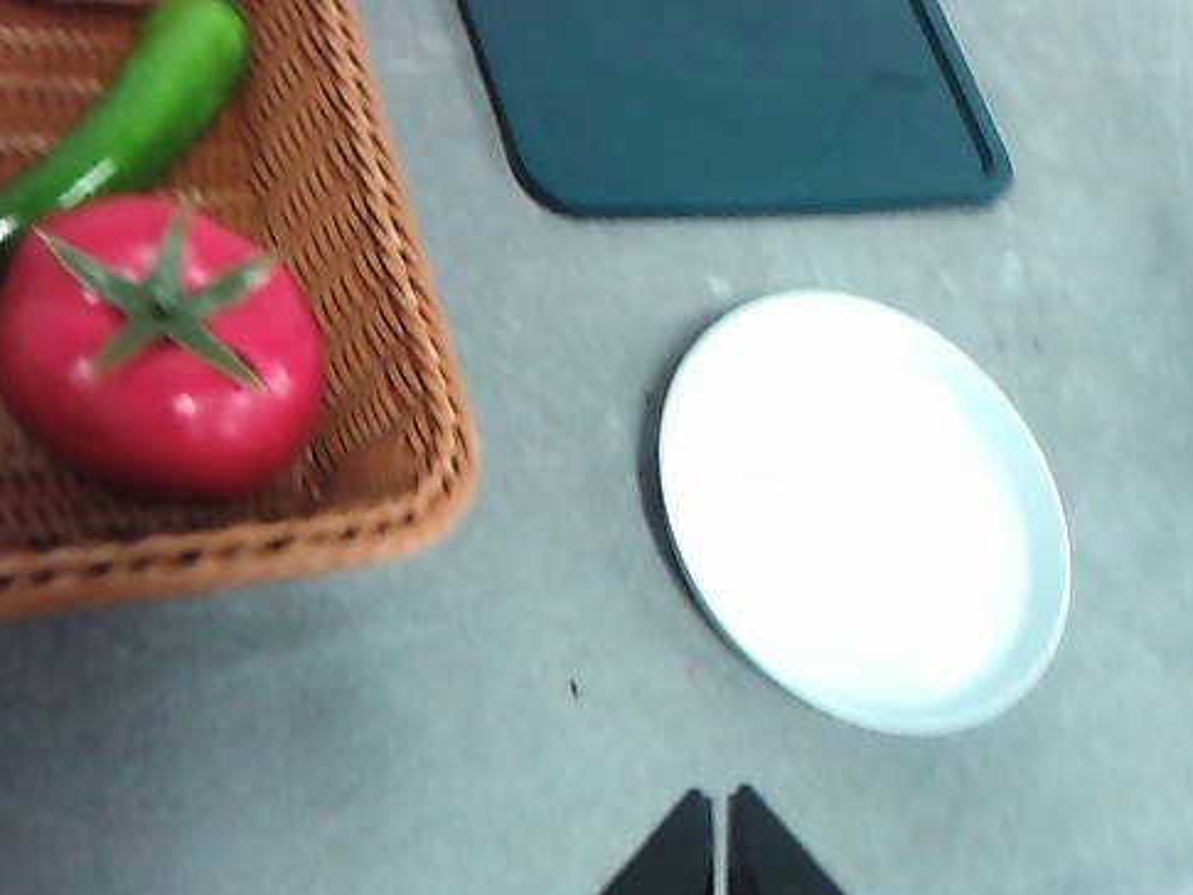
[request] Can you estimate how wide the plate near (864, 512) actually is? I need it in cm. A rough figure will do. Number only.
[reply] 19
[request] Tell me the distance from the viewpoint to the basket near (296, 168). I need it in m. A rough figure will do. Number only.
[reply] 0.36
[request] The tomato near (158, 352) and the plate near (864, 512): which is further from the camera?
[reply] plate
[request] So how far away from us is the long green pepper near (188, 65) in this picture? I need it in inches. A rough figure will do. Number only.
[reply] 14
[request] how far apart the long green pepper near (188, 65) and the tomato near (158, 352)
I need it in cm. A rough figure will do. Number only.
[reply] 13
